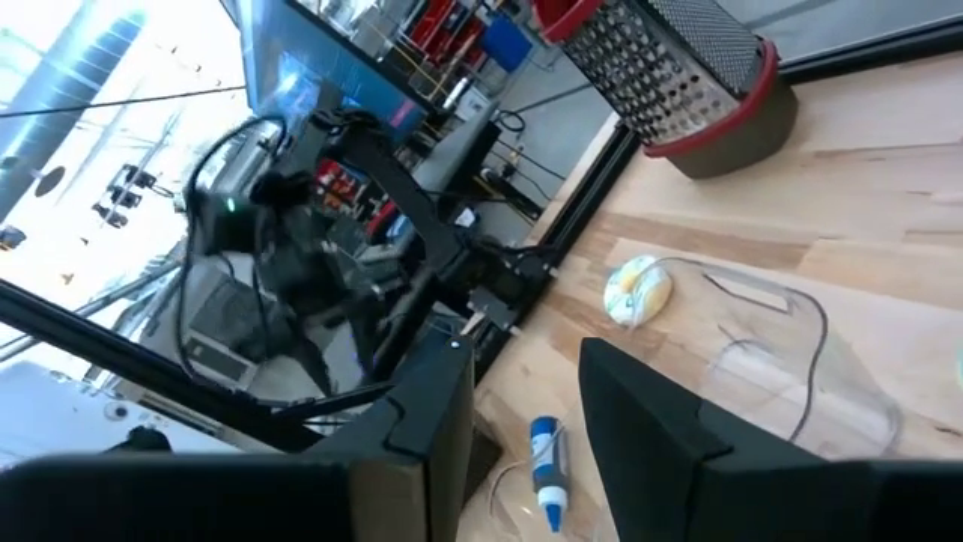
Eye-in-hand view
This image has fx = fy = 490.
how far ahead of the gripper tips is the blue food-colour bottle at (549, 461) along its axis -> 29.8 cm.
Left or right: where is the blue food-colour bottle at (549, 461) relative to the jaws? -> Right.
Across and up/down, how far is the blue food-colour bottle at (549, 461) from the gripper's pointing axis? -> 5.6 cm to the right and 29.6 cm down.
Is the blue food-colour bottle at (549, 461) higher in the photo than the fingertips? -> No.
